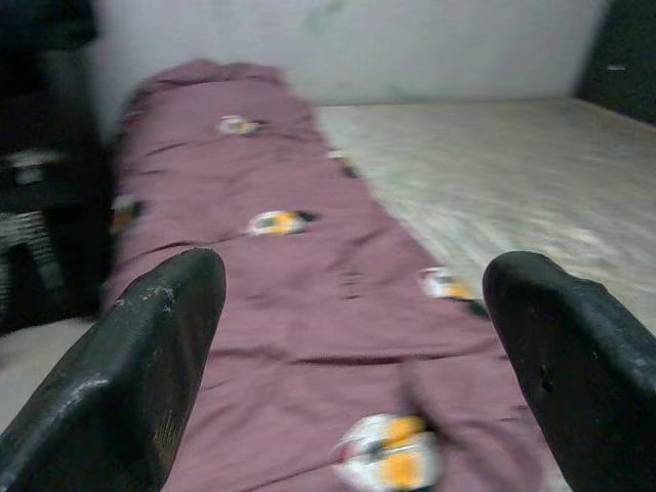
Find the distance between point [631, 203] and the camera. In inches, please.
Roughly 36.6 inches from the viewpoint.
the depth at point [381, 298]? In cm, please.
It's about 58.1 centimeters away.
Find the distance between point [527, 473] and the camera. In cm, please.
Its depth is about 35.6 centimeters.
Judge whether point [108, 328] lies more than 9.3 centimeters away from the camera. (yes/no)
No
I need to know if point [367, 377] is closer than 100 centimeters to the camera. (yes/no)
Yes
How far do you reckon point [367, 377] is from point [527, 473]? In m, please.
Roughly 0.170 meters in a straight line.
